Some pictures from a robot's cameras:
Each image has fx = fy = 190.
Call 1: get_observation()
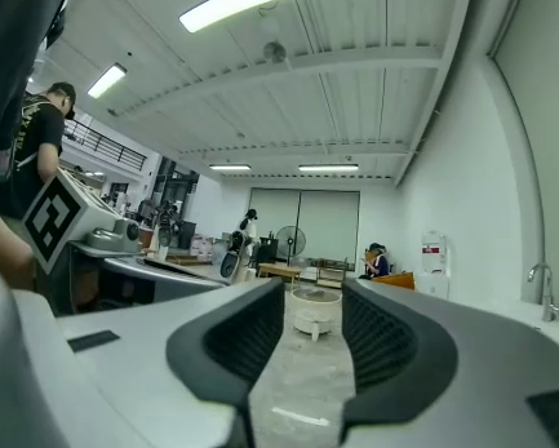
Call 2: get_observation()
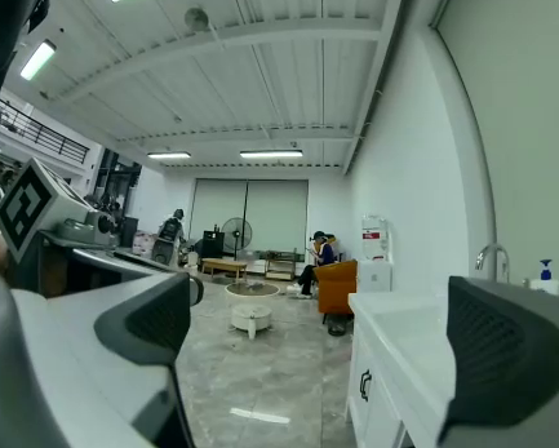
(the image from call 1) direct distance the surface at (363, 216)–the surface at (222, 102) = 12.5 feet
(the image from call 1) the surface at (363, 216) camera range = 14.4 feet
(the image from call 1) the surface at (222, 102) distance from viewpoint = 8.0 feet
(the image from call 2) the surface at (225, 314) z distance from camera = 8.0 feet
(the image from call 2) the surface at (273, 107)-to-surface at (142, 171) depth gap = 10.8 feet
